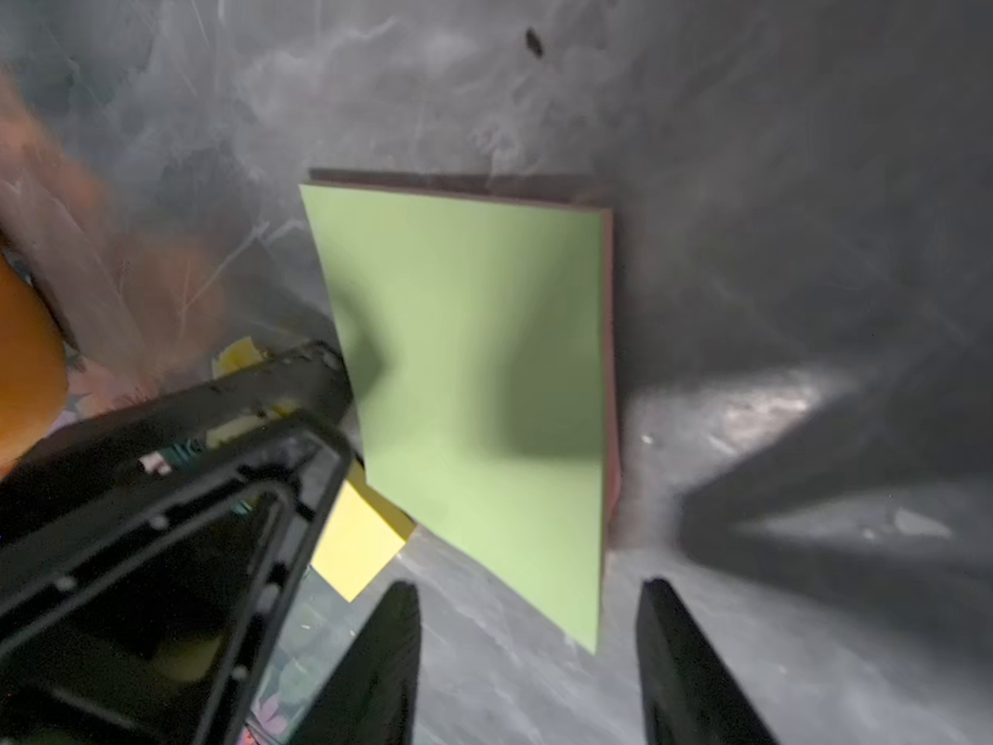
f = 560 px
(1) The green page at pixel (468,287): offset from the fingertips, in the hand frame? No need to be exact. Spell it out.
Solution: left one centimetre, up four centimetres, forward three centimetres
